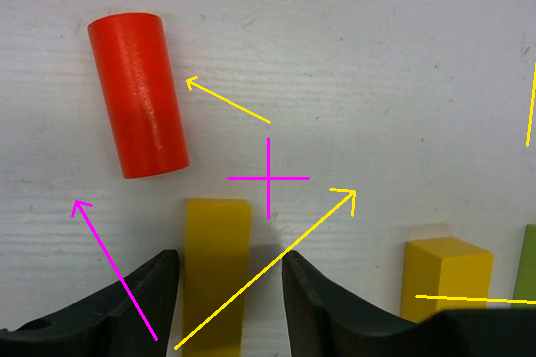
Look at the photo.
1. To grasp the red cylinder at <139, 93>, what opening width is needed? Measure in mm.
23 millimeters.
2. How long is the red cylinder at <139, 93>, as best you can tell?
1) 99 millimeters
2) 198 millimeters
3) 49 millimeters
3
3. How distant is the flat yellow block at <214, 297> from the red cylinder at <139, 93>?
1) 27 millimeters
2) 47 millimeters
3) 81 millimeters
3
